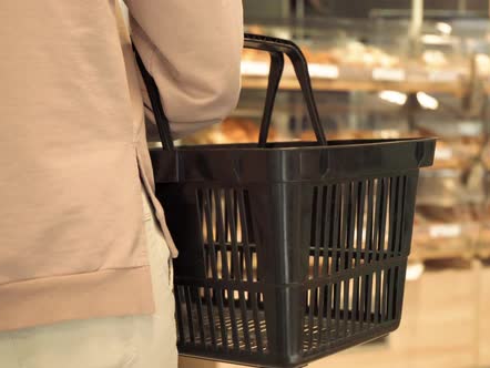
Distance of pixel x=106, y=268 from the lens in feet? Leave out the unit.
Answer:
4.7
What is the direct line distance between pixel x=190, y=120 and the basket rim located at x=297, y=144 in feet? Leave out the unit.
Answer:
0.8
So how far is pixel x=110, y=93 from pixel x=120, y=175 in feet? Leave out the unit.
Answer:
0.3
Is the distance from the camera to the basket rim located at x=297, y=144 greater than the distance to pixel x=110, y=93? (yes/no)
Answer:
Yes.
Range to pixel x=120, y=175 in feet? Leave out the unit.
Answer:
4.7
